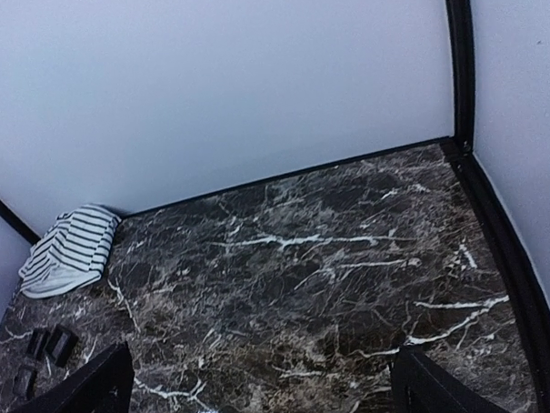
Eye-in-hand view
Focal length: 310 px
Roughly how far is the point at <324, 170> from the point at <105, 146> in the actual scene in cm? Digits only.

43.3

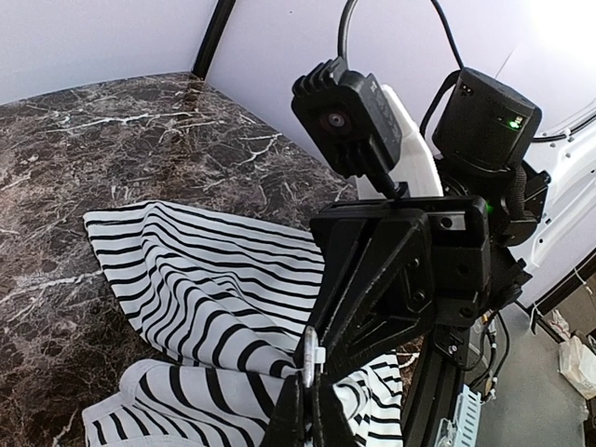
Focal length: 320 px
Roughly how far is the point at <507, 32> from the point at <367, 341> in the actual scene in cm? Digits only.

59.6

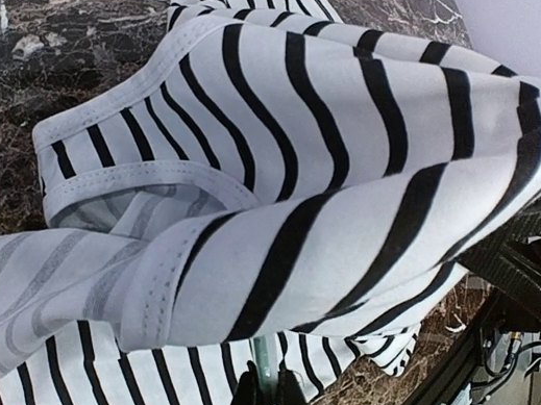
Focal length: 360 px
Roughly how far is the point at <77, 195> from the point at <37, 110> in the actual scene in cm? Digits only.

5.0

